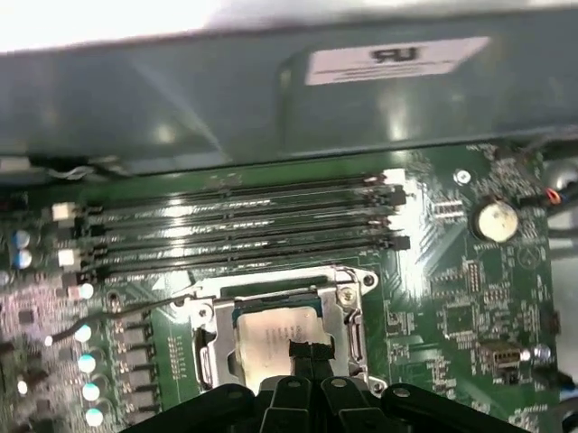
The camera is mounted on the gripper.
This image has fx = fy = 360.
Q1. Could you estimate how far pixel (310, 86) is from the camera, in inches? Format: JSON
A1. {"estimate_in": 3.0}

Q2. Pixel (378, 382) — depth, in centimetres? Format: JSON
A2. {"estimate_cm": 18.4}

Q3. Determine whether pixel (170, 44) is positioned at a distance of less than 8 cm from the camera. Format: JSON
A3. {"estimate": true}

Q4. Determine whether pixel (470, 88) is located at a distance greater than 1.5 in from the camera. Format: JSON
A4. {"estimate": true}

